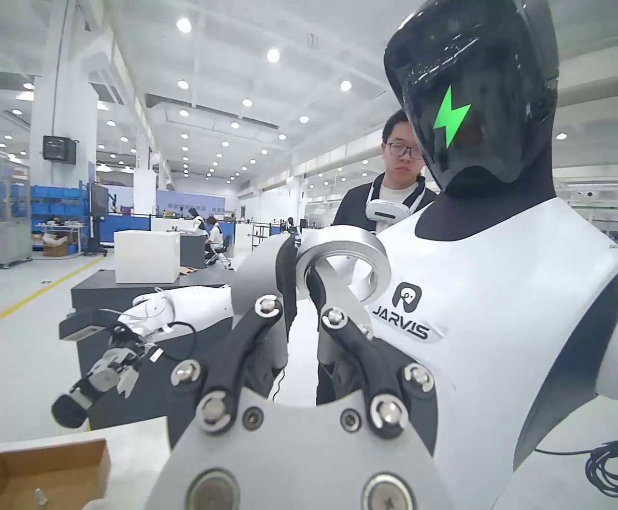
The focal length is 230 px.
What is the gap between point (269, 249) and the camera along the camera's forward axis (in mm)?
112

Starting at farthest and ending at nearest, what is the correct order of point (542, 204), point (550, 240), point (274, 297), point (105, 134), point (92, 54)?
1. point (105, 134)
2. point (92, 54)
3. point (542, 204)
4. point (550, 240)
5. point (274, 297)

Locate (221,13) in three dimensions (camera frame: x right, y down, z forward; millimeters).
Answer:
(-1450, -4464, 3886)

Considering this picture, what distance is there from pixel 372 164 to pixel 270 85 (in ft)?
12.957

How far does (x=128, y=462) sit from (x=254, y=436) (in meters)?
0.699

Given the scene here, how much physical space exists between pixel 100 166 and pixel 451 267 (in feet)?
30.933

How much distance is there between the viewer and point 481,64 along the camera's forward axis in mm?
206

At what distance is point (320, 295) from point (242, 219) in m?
8.039

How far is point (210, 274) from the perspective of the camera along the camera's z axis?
1481 mm

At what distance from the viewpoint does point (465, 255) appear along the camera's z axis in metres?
0.238

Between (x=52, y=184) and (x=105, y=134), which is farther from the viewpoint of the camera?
(x=105, y=134)

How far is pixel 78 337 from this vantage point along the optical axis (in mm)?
354

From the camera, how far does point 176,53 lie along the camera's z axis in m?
4.893

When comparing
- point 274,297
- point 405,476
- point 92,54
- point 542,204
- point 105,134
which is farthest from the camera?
point 105,134

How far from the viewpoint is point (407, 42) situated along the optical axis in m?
0.236

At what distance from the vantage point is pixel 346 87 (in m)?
5.672

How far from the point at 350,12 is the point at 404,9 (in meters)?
0.940

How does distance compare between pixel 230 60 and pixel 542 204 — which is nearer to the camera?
pixel 542 204

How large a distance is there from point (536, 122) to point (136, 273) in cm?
138.6

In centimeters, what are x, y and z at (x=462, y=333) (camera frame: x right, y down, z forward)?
(15.0, 7.0, 20.9)

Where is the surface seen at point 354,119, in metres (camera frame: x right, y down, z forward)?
(1.610, -4.231, 6.898)

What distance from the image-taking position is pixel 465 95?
0.749 feet

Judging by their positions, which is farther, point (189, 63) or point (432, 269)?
point (189, 63)
